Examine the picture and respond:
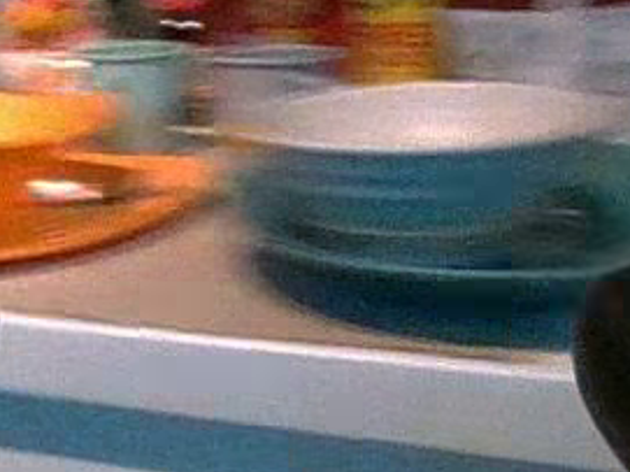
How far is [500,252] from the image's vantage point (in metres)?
0.361

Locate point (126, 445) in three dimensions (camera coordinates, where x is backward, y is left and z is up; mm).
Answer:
(-370, 75, -83)

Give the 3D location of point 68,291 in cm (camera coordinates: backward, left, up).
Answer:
(-37.8, 10.1, -2.3)

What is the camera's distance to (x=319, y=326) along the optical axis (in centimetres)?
33.8

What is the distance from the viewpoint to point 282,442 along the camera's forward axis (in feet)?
1.127

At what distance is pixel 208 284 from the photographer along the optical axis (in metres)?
0.387

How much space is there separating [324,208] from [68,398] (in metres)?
0.122

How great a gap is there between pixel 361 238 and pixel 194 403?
88 millimetres

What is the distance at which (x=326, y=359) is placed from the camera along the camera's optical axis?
0.318m

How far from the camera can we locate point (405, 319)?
13.37 inches

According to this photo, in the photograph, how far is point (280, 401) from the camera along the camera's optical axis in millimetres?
326

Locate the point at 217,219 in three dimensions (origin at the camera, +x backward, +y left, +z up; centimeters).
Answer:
(-48.1, 5.0, 0.8)

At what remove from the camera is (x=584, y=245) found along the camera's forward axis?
0.394 m

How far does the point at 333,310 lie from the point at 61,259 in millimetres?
140

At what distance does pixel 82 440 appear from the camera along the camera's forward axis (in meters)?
0.377

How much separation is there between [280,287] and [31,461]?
0.425 ft

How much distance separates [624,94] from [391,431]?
0.357m
